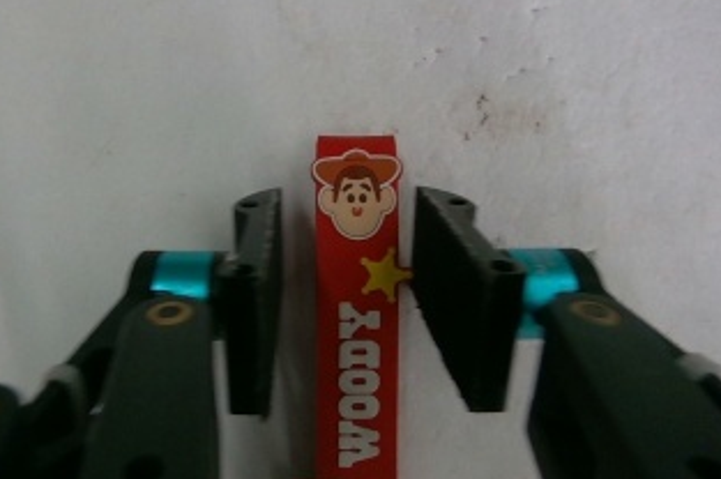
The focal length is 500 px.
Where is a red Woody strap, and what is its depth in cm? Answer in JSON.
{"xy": [355, 169], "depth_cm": 9.9}
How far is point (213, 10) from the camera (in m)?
0.122
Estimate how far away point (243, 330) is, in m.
0.070
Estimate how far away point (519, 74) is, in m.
0.116
